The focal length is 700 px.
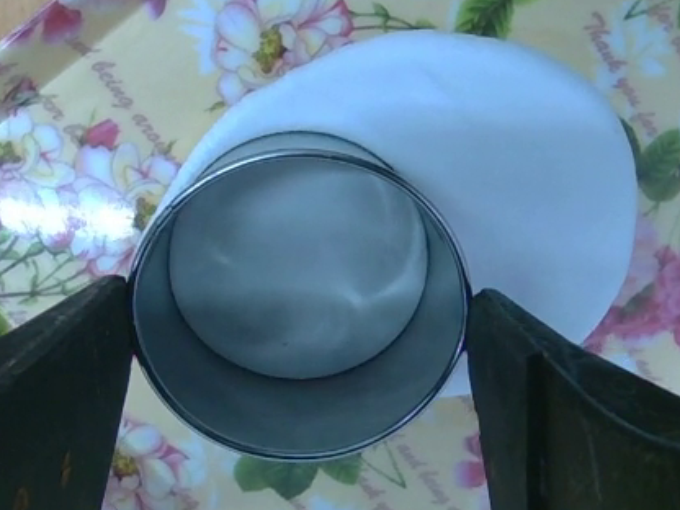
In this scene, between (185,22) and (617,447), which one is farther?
(185,22)

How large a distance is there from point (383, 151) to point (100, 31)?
0.233 ft

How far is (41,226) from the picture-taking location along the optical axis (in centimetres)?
17.1

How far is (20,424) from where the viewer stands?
0.092 meters

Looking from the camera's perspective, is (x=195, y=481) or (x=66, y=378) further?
(x=195, y=481)

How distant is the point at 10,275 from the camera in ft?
0.571

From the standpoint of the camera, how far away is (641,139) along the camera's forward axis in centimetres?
18.0

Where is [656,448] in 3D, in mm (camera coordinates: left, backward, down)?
(-29, -65, 17)

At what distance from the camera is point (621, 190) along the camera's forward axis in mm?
170

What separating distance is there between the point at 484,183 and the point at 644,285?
5.9cm

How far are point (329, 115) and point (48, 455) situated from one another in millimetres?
96

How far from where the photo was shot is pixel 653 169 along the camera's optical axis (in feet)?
0.598

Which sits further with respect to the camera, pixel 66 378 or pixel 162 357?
pixel 162 357

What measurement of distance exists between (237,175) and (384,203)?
36mm

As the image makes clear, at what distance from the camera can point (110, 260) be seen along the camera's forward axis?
0.175 meters

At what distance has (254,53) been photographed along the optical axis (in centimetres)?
16.4

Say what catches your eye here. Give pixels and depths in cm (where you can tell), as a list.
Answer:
- dough (533, 177): 16.7 cm
- metal ring cutter (298, 433)

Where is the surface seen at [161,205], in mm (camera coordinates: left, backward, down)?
(44, -171, -12)
